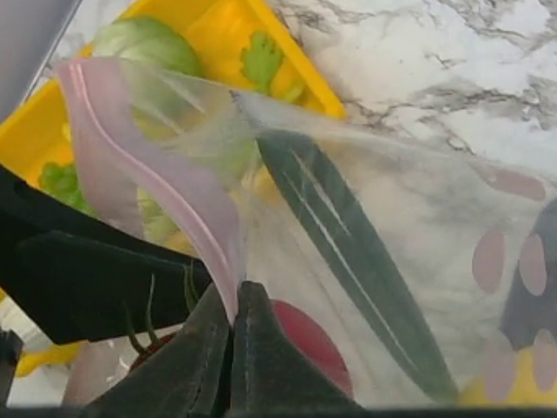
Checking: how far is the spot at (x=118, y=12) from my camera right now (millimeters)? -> Roughly 710 mm.
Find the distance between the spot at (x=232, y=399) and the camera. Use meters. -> Estimated at 0.081 m.
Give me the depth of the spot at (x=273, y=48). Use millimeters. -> 595 mm.
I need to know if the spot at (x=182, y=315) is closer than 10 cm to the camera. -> No.
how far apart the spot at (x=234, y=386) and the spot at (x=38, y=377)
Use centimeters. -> Around 59.4 cm, point to point.
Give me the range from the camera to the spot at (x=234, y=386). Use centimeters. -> I'd estimate 8.5 cm.
